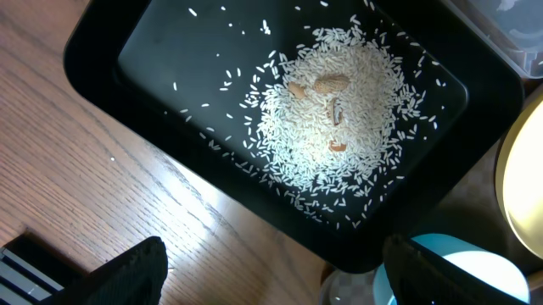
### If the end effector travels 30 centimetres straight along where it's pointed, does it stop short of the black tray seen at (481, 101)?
no

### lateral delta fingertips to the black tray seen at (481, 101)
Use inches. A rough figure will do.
6 right

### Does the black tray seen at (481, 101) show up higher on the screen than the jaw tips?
yes

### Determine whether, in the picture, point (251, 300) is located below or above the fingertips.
below

